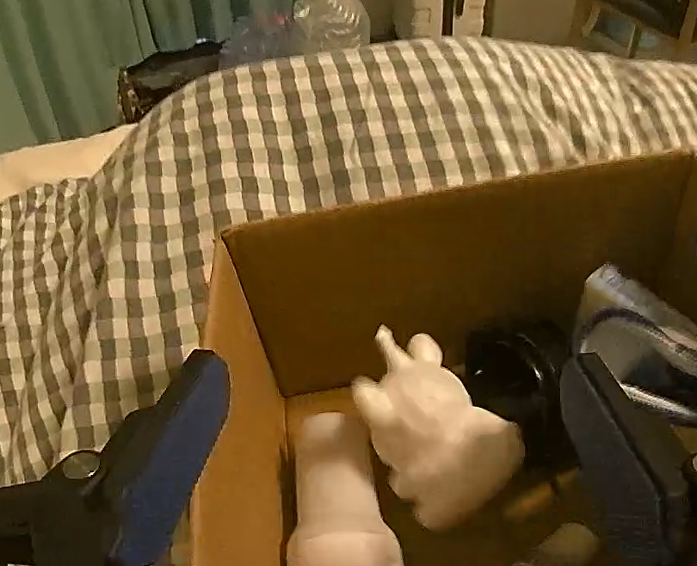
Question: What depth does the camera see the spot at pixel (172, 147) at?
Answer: 0.292 m

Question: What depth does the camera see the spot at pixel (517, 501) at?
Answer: 0.208 m

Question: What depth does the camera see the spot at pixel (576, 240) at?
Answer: 0.215 m

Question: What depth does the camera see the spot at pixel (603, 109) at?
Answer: 0.363 m

